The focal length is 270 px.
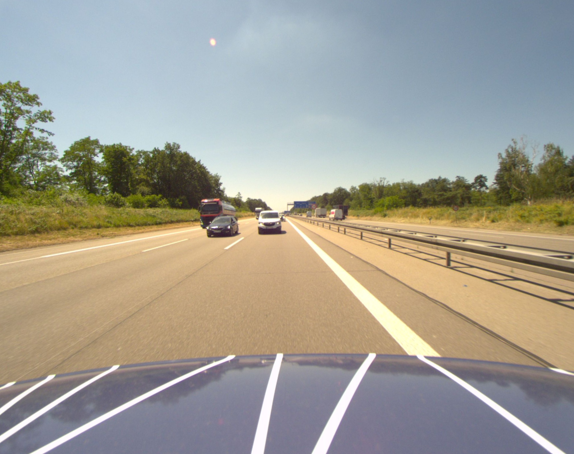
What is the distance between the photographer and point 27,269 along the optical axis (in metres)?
9.15

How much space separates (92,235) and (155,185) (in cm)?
5606

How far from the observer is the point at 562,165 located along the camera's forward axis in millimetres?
48385

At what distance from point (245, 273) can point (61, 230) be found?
19.1 meters

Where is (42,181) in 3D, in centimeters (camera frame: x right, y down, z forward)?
(-5047, -930, 5434)

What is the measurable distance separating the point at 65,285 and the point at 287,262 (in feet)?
20.0

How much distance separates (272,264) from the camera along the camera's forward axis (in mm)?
8794

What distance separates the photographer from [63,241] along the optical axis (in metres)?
17.6

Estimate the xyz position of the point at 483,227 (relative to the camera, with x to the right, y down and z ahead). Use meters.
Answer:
(22.34, 0.04, 31.88)

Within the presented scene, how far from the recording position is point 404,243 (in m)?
9.22

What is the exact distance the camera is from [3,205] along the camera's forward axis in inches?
723

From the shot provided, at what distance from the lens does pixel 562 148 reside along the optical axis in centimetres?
5037

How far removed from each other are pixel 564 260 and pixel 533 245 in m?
5.71

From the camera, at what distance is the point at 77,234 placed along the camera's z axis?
1990 cm

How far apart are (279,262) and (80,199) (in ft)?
107

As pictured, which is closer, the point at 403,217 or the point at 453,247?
the point at 453,247

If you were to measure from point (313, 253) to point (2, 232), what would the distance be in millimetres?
18100

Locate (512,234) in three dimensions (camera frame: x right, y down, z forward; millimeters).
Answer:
(18334, 610, 22837)

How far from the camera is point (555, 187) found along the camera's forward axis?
161ft

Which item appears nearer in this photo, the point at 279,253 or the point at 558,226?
the point at 279,253

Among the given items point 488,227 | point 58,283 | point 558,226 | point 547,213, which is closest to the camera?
point 58,283

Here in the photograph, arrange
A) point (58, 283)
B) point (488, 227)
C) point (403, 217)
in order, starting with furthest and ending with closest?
1. point (403, 217)
2. point (488, 227)
3. point (58, 283)

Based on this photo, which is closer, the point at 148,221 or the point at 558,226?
the point at 558,226
